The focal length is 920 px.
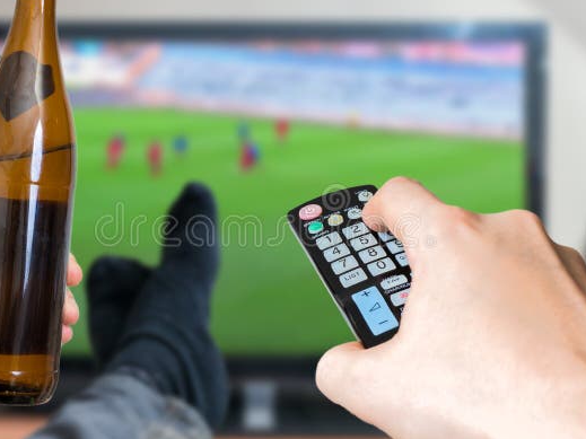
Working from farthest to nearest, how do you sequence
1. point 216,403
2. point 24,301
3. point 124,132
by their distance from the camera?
point 124,132 → point 216,403 → point 24,301

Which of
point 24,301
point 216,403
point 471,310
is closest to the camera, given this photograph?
point 471,310

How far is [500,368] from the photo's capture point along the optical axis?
1.12ft

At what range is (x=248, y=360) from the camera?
1576 millimetres

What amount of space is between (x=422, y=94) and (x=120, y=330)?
2.13ft

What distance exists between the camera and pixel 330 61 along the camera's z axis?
5.07ft

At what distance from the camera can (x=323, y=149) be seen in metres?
1.53

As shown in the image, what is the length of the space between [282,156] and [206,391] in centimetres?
50

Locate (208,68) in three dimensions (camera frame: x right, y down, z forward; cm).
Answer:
(-14, -26, 155)

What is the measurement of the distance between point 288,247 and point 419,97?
35 centimetres

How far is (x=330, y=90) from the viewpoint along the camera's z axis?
1.56 m

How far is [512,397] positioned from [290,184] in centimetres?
118

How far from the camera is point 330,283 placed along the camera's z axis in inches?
18.3

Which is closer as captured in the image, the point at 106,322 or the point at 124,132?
the point at 106,322

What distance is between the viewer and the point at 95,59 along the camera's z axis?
154cm

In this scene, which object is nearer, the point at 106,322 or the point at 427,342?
the point at 427,342

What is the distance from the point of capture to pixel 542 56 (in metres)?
1.54

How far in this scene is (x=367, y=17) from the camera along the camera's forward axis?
1708 mm

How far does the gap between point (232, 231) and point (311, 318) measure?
7.9 inches

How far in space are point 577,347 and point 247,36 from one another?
127cm

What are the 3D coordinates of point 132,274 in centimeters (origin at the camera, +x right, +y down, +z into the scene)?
(-22, 8, 128)

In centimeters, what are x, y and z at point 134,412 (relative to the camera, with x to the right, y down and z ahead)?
(-16, 19, 91)

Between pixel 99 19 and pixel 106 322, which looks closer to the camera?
pixel 106 322
